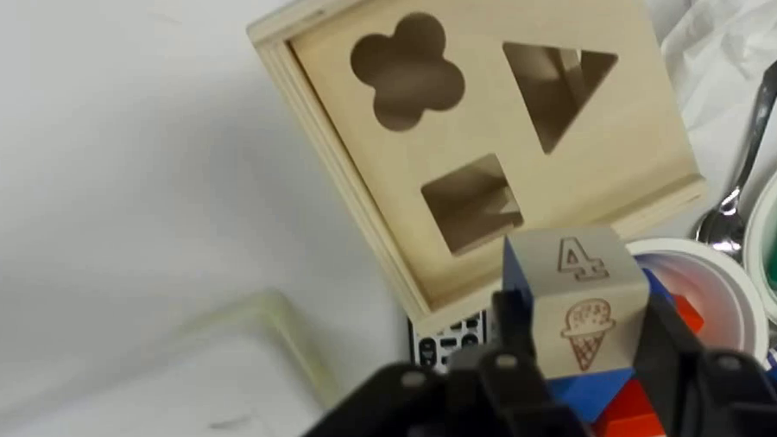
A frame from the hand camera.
- For the log: distance between the wooden block seen at column 586, row 336 and the toy box seen at column 483, row 129?
- 132 mm
- Before I do anything, I need to know how wide the wooden block is.
- 30 mm
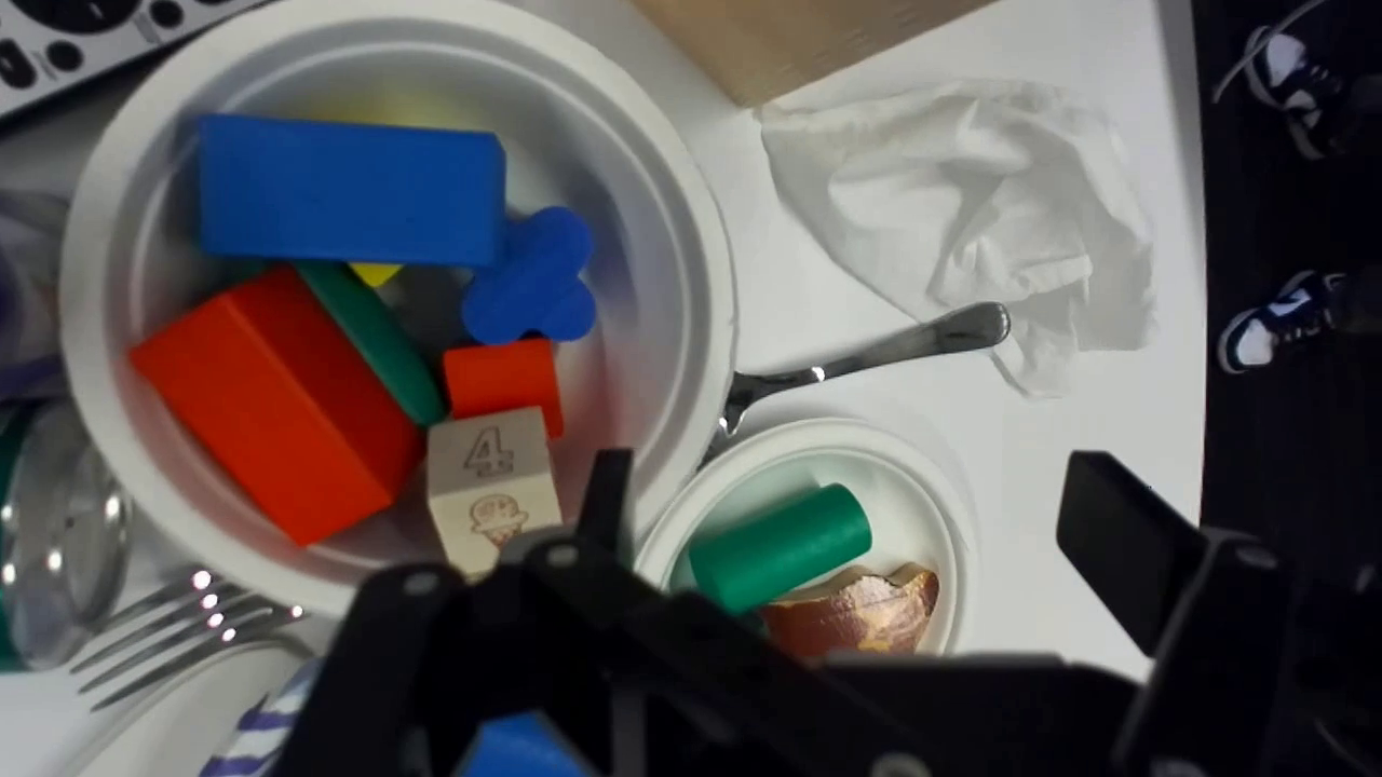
- For the log: distance between the pale cube seen at column 490, row 481 and the blue block seen at column 351, row 191?
- 73 mm
